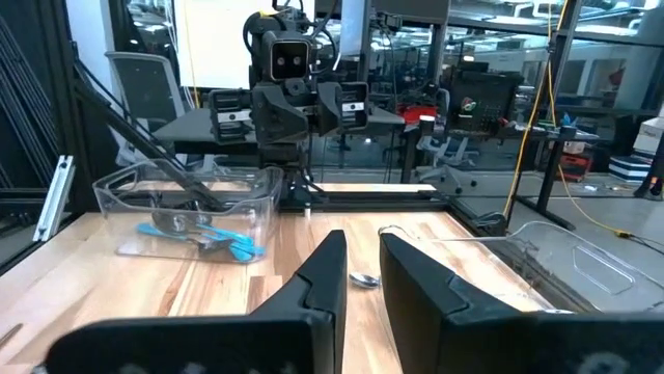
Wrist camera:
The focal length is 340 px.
distance, fingertips to the silver spoon: 375 mm.
